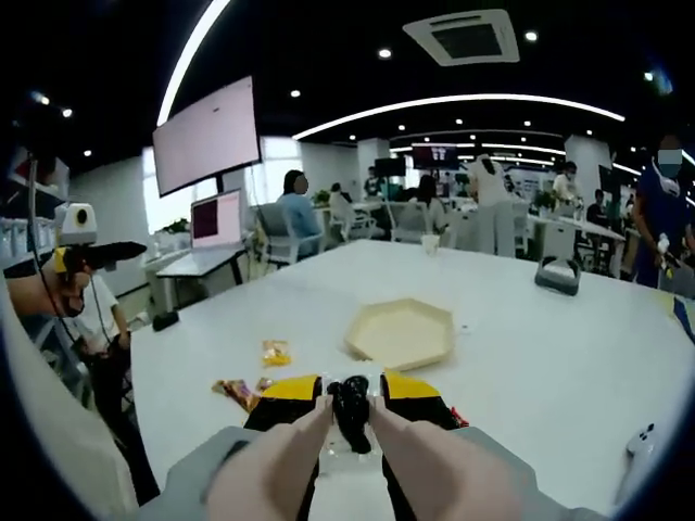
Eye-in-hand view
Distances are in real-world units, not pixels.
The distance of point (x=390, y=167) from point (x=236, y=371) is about 3.96m.
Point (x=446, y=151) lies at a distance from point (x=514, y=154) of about 4.27m.
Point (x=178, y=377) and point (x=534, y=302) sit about 0.86m from each other.
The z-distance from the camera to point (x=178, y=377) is 0.32m.
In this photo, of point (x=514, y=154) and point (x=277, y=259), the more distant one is point (x=514, y=154).
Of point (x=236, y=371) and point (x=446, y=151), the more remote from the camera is point (x=446, y=151).
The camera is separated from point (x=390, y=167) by 3.69m.
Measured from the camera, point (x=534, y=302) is 0.47m away.
